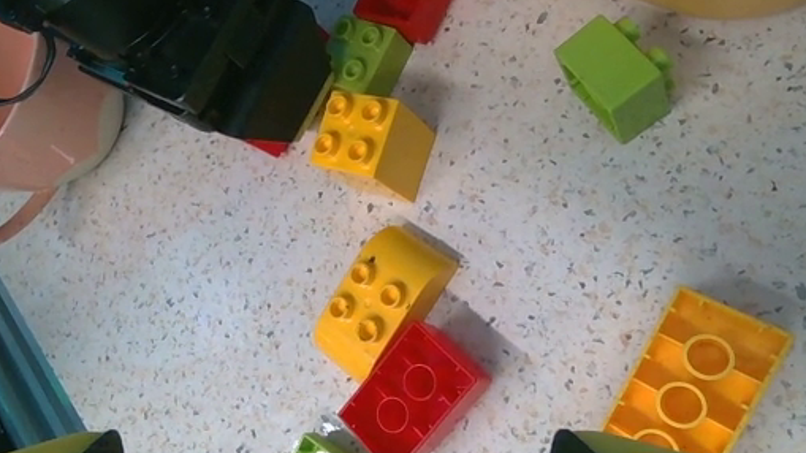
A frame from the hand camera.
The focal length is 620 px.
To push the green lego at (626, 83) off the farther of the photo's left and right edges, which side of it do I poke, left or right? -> right
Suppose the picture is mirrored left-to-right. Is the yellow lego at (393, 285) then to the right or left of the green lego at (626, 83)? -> right
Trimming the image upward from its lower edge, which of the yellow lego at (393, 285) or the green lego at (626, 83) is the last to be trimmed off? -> the green lego
